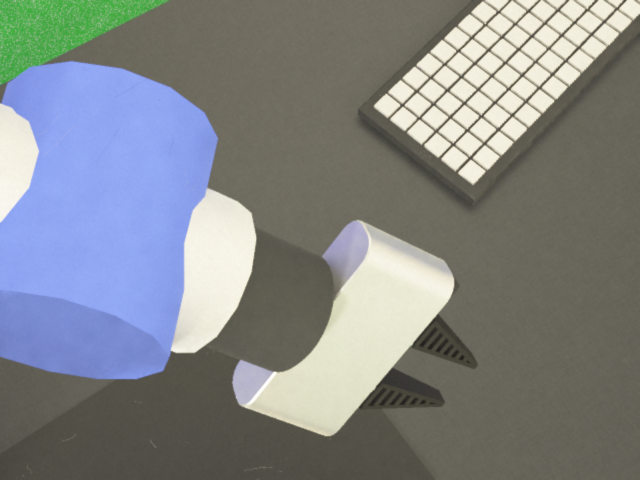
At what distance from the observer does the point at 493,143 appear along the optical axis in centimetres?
108.4

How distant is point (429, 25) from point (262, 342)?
23.54 inches

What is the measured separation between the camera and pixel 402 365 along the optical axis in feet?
3.33

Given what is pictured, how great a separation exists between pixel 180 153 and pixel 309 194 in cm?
50.2

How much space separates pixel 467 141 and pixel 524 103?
0.07 metres

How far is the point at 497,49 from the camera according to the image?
3.687ft

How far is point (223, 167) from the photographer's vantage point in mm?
1086

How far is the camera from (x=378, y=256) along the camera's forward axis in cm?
63.4

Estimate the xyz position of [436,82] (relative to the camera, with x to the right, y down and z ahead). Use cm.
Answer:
(10.2, -13.8, 111.1)

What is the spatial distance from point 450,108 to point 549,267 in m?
0.16

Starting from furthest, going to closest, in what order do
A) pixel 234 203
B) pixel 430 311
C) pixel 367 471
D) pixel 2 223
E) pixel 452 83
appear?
pixel 452 83 > pixel 367 471 > pixel 430 311 > pixel 234 203 > pixel 2 223

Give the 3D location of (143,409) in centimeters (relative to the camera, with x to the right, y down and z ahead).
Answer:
(-13.8, 13.2, 99.2)

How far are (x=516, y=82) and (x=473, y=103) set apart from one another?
1.82 inches

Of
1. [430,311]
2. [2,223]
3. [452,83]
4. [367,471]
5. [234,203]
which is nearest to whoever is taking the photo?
[2,223]

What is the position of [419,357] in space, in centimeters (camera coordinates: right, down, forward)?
(8.0, 9.4, 101.8)

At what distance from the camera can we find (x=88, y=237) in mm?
537

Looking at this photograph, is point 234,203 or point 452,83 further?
point 452,83

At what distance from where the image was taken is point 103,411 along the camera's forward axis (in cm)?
99.0

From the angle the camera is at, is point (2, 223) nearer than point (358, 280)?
Yes

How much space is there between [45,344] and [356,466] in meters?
0.44

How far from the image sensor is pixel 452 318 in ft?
3.39

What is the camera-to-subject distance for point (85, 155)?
552 millimetres

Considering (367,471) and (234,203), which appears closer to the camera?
(234,203)
